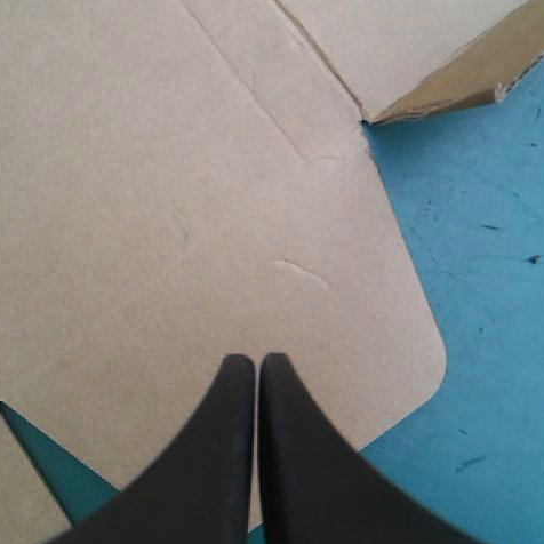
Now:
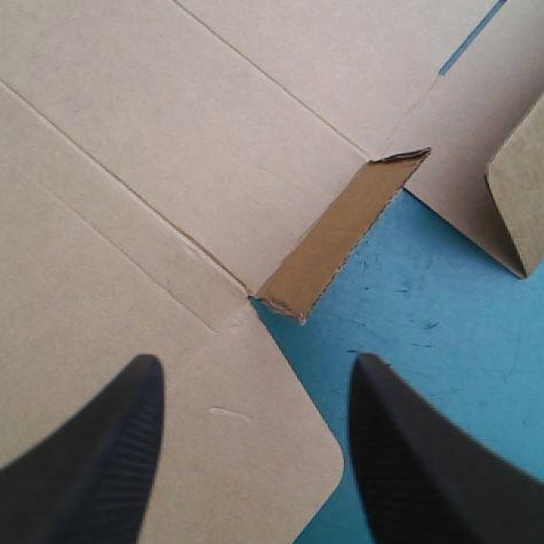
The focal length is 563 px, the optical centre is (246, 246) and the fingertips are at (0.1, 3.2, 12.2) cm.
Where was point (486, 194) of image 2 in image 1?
out of view
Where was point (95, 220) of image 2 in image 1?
out of view
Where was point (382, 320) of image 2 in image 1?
out of view
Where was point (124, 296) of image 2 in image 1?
[190, 87]
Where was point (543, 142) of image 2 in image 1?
out of view
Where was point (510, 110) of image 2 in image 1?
out of view
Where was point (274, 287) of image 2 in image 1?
[414, 99]
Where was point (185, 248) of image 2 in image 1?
[288, 37]
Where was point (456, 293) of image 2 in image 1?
out of view
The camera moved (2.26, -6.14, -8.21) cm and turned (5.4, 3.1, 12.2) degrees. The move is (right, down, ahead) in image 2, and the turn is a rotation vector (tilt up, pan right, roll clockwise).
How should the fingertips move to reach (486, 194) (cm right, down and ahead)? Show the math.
Match in image 1: out of view, so can't triangulate
Depth by eye ≈ 30.6 cm
Right of the camera = (x - centre x) × depth / focal length = (486 - 246) × 30.6 / 563 = 13.0 cm
Down from the camera = (y - centre y) × depth / focal length = (194 - 246) × 30.6 / 563 = -2.8 cm
Offset = (right, down, depth) - fingertips = (13.0, -2.8, 30.6) - (0.1, 3.2, 12.2) = (12.9, -6.0, 18.4) cm
Would the fingertips close on that exact spot? no
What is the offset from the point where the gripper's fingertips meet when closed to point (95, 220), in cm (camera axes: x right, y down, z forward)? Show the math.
Match in image 1: out of view, so can't triangulate
Depth by eye ≈ 31.0 cm
Right of the camera = (x - centre x) × depth / focal length = (95 - 246) × 31.0 / 563 = -8.3 cm
Down from the camera = (y - centre y) × depth / focal length = (220 - 246) × 31.0 / 563 = -1.4 cm
Offset = (right, down, depth) - fingertips = (-8.3, -1.4, 31.0) - (0.1, 3.2, 12.2) = (-8.4, -4.6, 18.8) cm
Would the fingertips close on that exact spot? no
